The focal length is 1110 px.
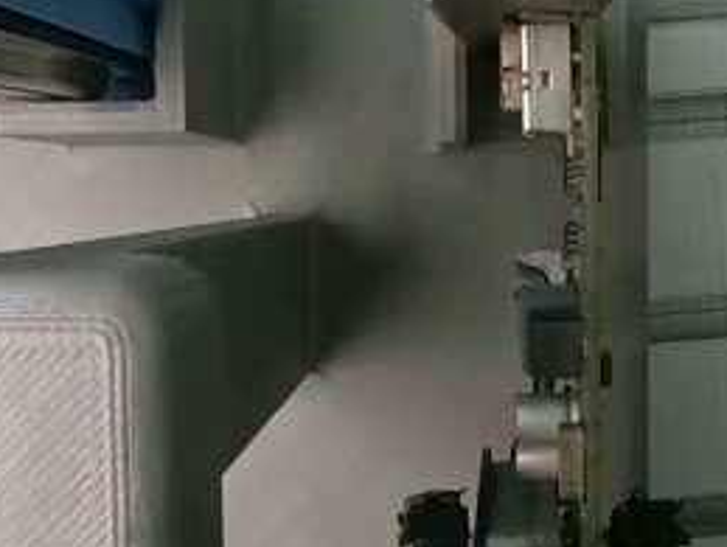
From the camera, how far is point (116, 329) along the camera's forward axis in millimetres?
76

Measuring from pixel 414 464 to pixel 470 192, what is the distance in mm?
54

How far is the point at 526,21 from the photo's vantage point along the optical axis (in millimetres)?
139

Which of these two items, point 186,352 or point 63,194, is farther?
point 63,194

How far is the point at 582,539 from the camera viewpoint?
139 mm

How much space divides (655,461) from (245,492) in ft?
0.265

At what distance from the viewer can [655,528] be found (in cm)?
14.1

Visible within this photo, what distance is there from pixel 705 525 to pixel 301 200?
4.03 inches

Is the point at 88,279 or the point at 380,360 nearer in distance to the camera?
the point at 88,279

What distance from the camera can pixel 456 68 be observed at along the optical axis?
171mm

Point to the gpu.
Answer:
[607, 203]

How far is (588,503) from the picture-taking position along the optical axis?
0.143 meters

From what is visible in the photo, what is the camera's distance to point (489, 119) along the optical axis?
0.190 metres

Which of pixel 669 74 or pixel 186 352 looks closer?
pixel 186 352

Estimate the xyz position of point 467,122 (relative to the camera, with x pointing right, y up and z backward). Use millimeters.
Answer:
(17, 24, -173)

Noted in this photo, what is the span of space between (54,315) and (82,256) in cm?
1.1

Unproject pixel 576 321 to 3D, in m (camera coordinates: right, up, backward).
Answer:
(0.029, -0.006, -0.146)

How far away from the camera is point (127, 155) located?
0.216 m
